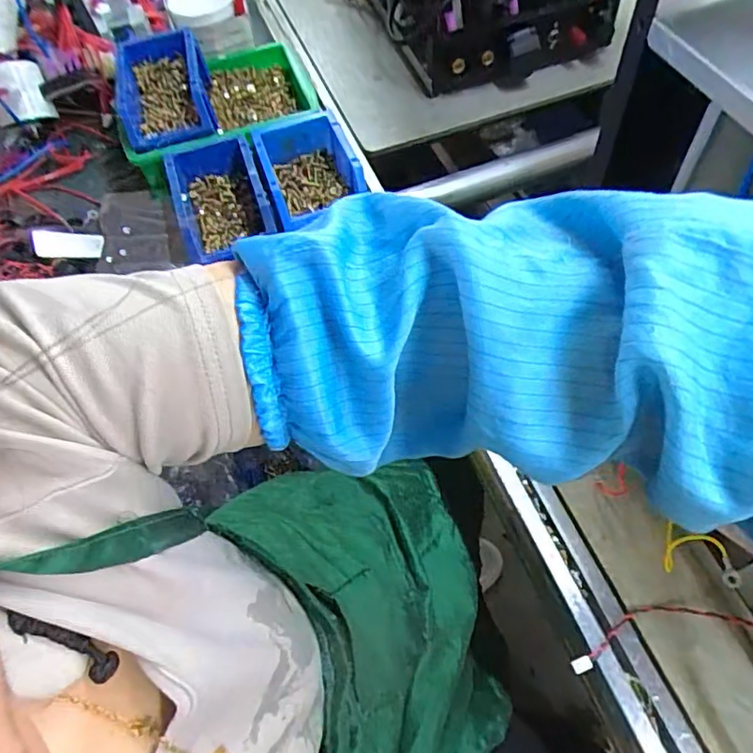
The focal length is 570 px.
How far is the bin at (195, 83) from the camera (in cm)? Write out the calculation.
Edge pixels: (148, 36), (173, 144)
Physical size ≈ 14.2 cm
Size in pixels = √((173 - 148)² + (144 - 36)²) = 111 px
Depth = focal length × physical size / size in pixels = 570 × 14.2 / 111 = 72.9 cm
